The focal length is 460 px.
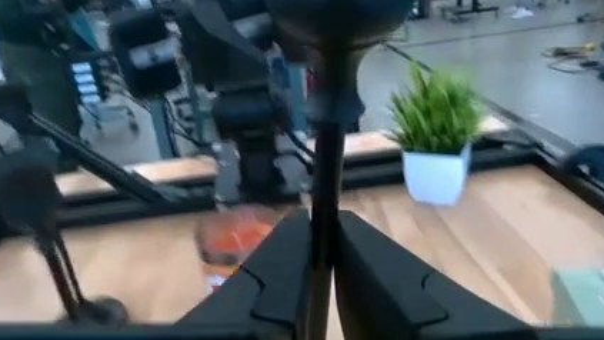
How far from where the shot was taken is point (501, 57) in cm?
439.4

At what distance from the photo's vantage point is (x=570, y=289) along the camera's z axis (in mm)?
223

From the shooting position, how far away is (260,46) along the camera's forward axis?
34.7cm

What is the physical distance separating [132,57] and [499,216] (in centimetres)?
41.8

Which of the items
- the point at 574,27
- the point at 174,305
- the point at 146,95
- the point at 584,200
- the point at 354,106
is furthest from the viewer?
the point at 574,27

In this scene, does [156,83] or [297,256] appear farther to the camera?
[156,83]

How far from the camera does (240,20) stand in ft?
1.10

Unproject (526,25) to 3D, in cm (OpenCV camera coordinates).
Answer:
(247.2, -160.3, 515.5)

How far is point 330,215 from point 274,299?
0.04 m

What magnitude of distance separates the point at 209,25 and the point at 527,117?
10.098ft

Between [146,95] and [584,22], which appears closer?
[146,95]

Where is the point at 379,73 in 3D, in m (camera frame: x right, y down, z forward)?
(0.710, -0.895, 4.307)

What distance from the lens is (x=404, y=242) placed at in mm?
500

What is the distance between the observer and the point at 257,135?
57.6 cm

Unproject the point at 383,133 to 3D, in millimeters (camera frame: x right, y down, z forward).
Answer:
(132, -60, 764)

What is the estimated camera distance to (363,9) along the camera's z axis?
7.6 cm

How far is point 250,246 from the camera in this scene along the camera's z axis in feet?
1.22

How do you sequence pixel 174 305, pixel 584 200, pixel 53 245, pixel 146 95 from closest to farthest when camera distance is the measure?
pixel 53 245
pixel 146 95
pixel 174 305
pixel 584 200

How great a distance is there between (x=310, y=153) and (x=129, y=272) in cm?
26.5

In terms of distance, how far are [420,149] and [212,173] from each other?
0.992 feet

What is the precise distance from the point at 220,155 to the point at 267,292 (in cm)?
65.3

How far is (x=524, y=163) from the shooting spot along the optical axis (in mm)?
627
